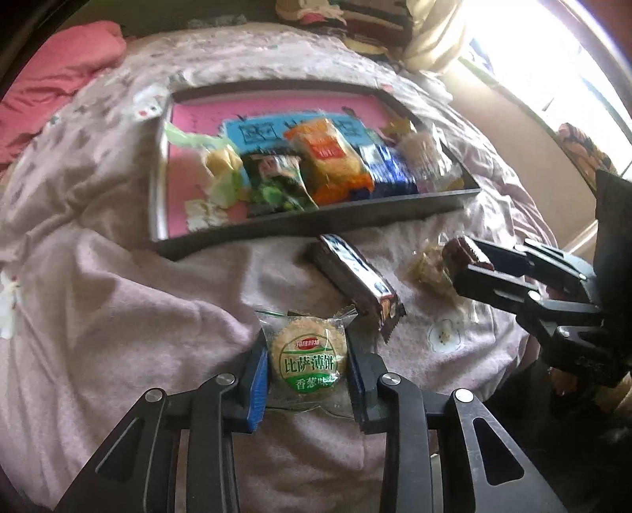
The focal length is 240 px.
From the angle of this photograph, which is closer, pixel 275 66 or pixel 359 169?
pixel 359 169

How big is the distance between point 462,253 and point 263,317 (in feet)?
0.389

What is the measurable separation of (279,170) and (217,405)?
0.146 metres

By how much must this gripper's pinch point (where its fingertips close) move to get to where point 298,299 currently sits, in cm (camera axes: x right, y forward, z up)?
(-0.7, 1.5, 1.8)

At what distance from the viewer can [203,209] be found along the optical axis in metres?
0.163

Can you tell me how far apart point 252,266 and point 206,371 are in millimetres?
64

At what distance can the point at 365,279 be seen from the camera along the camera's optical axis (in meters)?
0.140

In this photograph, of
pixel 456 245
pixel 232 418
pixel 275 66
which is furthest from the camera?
pixel 275 66

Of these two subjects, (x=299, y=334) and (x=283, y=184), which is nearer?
(x=299, y=334)

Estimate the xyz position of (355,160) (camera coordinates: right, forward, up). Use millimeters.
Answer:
(35, 179, 88)

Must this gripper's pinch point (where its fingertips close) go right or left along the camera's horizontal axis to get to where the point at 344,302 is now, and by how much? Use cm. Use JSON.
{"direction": "right", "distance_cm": 2.1}

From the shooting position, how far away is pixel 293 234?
15.6 cm

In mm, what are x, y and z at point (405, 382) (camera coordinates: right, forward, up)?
(34, 76, -40)

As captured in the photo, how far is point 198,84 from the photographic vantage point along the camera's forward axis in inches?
10.65

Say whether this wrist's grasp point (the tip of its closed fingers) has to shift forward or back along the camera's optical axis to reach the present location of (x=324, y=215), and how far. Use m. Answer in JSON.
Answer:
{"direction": "forward", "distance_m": 0.020}

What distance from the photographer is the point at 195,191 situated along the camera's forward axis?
0.169 meters

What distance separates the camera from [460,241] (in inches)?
5.21

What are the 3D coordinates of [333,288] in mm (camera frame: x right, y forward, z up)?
(14, 151, -11)

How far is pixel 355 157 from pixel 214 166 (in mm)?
110

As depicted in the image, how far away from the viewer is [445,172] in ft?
0.604

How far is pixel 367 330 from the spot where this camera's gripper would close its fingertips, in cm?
3.4

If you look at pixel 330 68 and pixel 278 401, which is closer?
pixel 278 401

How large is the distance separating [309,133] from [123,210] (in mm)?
168

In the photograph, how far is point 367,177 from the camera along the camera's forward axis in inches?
6.78

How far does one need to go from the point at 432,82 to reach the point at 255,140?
1457 millimetres

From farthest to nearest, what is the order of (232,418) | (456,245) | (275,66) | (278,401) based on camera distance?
1. (275,66)
2. (456,245)
3. (278,401)
4. (232,418)

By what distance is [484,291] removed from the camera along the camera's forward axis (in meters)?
0.110
